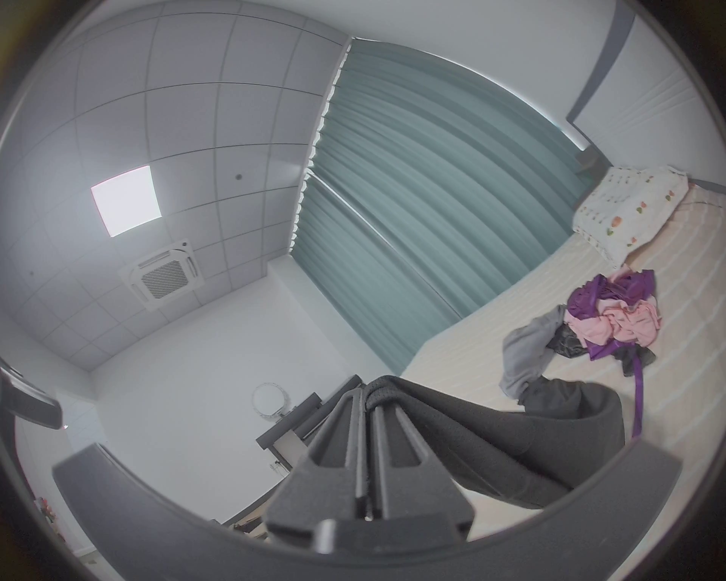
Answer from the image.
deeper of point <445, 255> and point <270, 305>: point <270, 305>
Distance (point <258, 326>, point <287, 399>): 1.24m
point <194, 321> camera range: 2.54m
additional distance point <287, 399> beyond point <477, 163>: 1.37m
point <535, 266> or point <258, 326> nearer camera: point <535, 266>
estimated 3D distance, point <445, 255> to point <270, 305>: 2.86m
